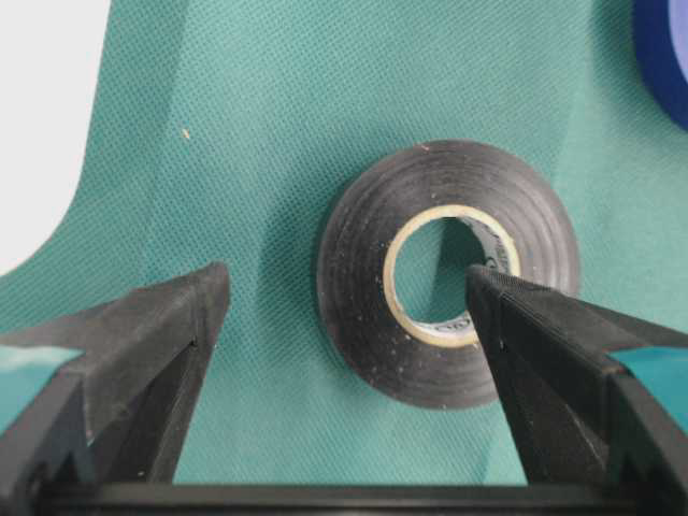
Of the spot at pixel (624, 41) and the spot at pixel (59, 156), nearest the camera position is the spot at pixel (59, 156).
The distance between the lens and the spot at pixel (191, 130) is 18.0 centimetres.
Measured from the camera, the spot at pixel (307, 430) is 19.1 centimetres away.
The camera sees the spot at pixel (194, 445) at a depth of 18.6 centimetres.
